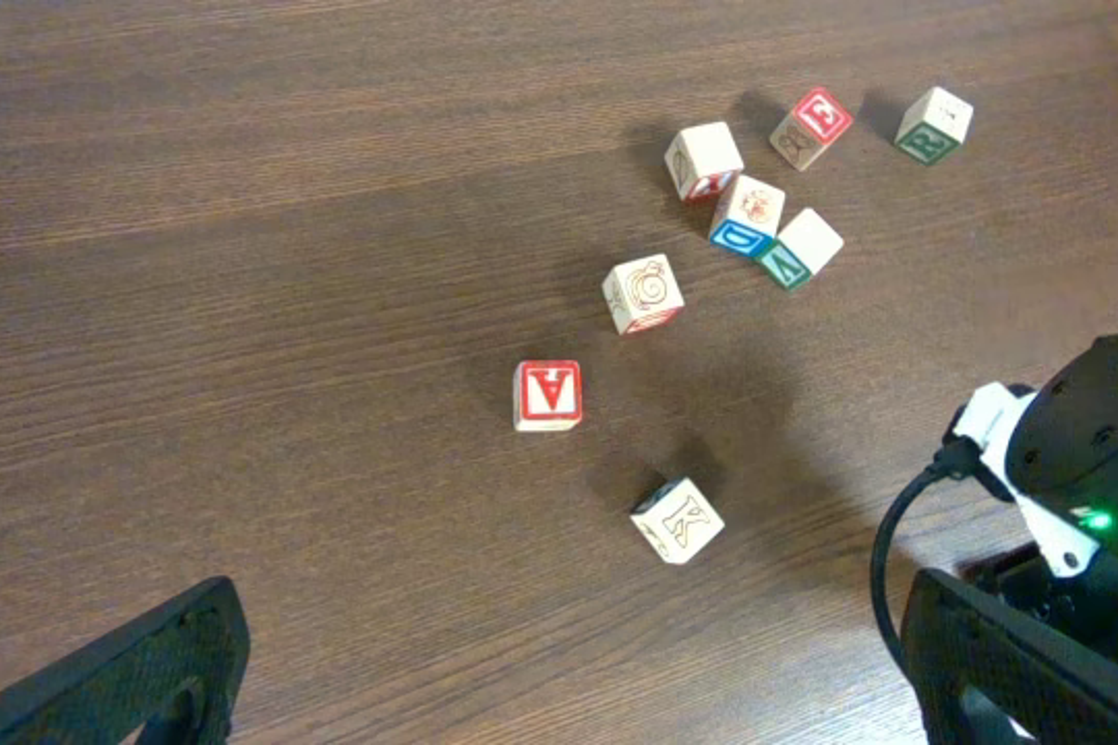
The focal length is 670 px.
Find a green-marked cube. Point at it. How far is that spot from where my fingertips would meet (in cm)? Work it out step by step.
Where the fingertips would meet: pixel (572, 611), depth ≈ 9.5 cm
Green-marked cube: pixel (934, 127), depth ≈ 42.1 cm
Ahead = object depth − fingertip depth = 42.1 − 9.5 = 32.6 cm
Right of the fingertips ≈ 22.6 cm
Down from the fingertips ≈ -18.9 cm
Total distance = √(ahead² + right² + down²) = √(32.6² + 22.6² + (-18.9)²) = 43.9 cm
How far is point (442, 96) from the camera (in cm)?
39.2
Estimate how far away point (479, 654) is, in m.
0.321
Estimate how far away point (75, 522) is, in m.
0.302
